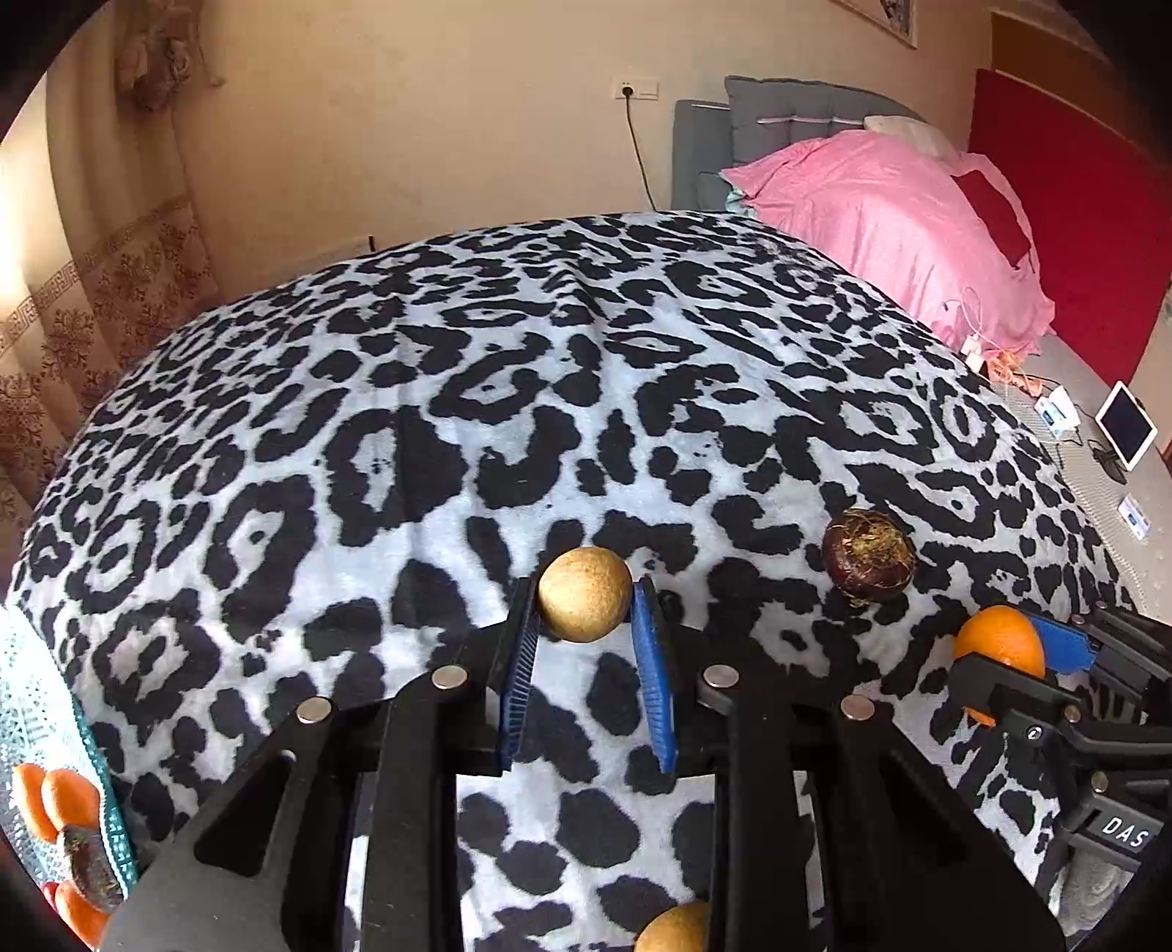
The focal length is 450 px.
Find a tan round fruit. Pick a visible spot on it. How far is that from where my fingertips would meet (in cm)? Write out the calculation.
Where the fingertips would meet: at (581, 598), depth ≈ 13.1 cm
Tan round fruit: at (584, 589), depth ≈ 11.3 cm
Forward = object depth - fingertip depth = 11.3 - 13.1 = -1.8 cm
Right of the fingertips ≈ 0.1 cm
Down from the fingertips ≈ -0.7 cm
Total distance = √(forward² + right² + down²) = √((-1.8)² + 0.1² + (-0.7)²) = 1.9 cm
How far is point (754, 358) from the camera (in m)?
0.247
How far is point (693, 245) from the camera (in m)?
0.361
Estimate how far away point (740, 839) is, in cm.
4.3
